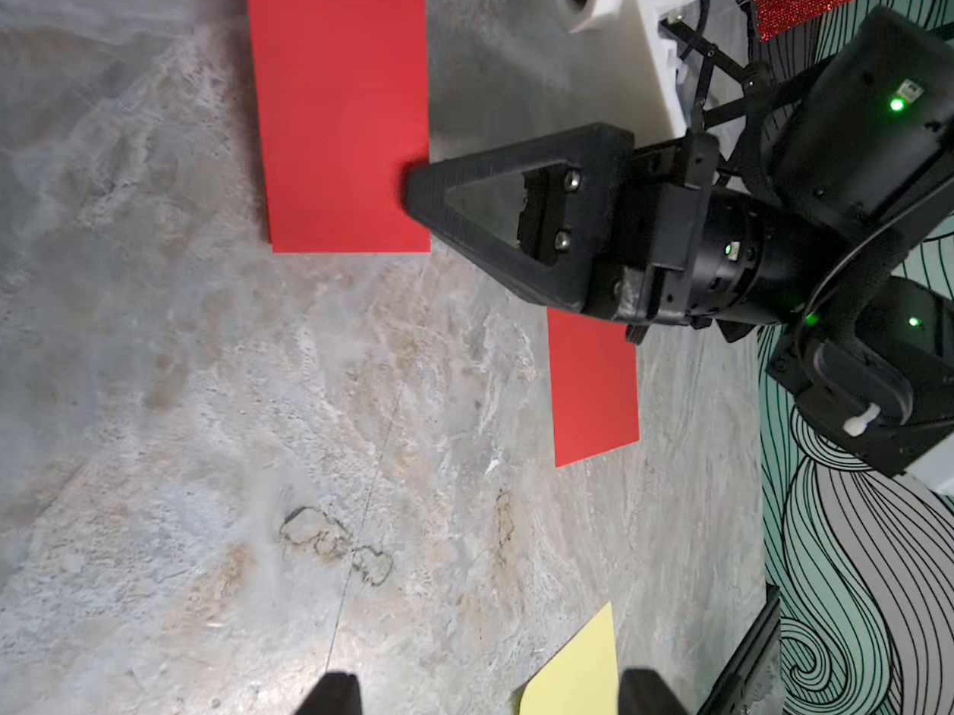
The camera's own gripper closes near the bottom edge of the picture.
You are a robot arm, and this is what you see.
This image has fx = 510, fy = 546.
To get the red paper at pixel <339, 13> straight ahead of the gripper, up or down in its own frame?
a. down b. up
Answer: b
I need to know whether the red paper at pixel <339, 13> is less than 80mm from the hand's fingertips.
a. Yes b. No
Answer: b
